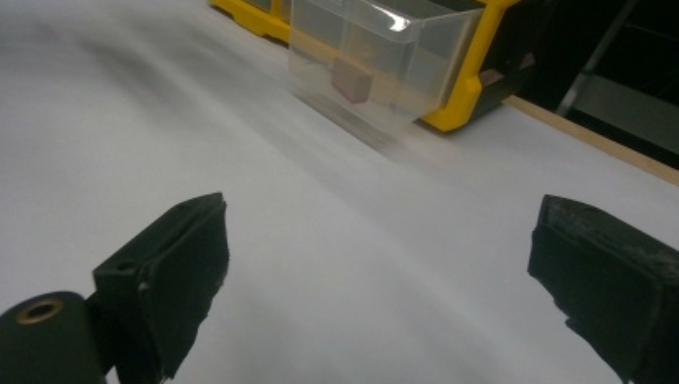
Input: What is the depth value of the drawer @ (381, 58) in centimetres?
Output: about 23.2 centimeters
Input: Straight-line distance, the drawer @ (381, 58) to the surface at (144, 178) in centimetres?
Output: about 16.6 centimeters
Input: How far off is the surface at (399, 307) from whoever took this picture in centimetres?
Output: about 17.7 centimeters
